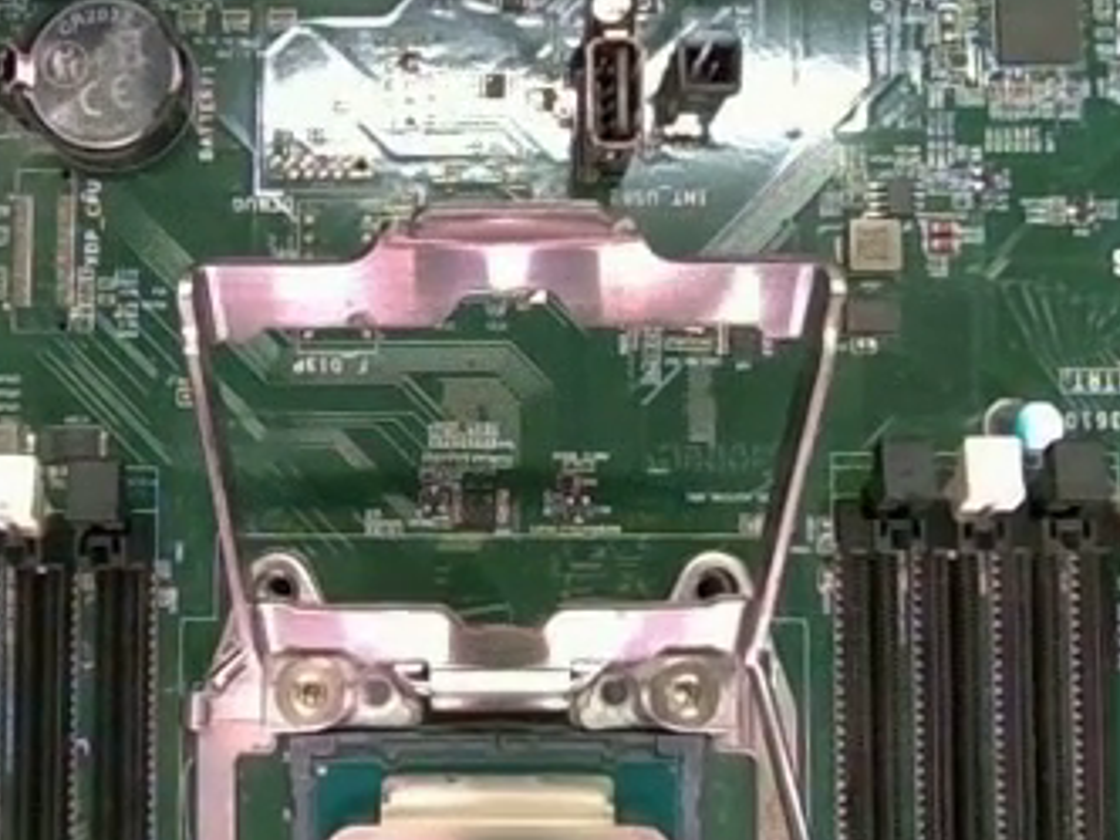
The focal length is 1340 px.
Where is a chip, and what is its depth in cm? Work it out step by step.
Location: (1037, 8)
Edge pixels: (996, 21), (1084, 21)
Size in pixels = 1084 - 996 = 88 px
True size ~ 1.2 cm
Distance from the camera = focal length * true size / size in pixels = 1340 * 1.2 / 88 = 18.3 cm
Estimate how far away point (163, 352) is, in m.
0.17
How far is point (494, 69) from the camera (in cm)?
17.6
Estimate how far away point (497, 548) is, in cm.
17.1
